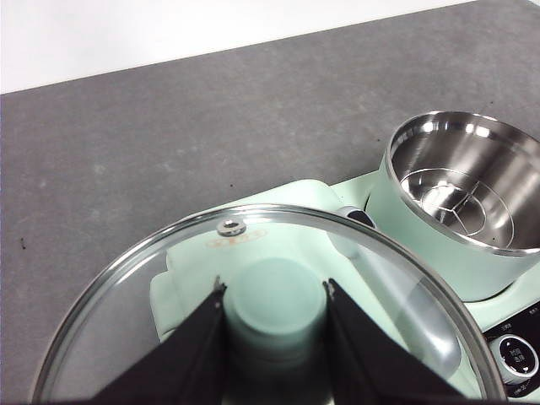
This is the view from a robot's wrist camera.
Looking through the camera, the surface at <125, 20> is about 546mm away.
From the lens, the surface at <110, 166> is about 478mm away.
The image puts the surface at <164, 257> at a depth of 165mm.
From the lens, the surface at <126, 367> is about 203mm away.
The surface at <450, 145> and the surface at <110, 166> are 390mm apart.
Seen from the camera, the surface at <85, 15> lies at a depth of 515mm.
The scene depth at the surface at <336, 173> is 501mm.
